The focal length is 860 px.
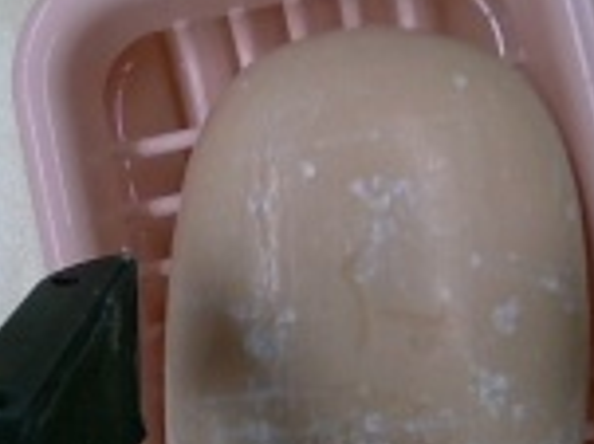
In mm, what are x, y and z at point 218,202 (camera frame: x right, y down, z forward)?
(-10, -3, 115)

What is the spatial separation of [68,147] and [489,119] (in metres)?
0.058

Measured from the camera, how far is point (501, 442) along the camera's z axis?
0.355 feet

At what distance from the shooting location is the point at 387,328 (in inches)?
4.26

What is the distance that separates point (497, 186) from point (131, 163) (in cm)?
5.3

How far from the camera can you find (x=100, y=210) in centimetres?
12.3

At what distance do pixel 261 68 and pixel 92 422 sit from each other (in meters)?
0.059

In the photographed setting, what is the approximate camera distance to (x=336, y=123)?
112 millimetres

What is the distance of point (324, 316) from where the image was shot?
0.109 metres

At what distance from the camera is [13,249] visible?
0.505 ft

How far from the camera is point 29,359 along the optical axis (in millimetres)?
73

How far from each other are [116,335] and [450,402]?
45 mm

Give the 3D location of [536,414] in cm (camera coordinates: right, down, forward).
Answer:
(3.1, 2.5, 10.9)

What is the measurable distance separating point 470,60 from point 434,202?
0.072 feet

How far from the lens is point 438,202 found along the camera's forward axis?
0.109 m

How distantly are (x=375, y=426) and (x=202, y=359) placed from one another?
0.079 feet

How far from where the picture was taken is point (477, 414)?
10.8cm

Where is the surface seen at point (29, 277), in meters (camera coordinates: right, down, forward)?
(-0.048, 0.010, 0.154)
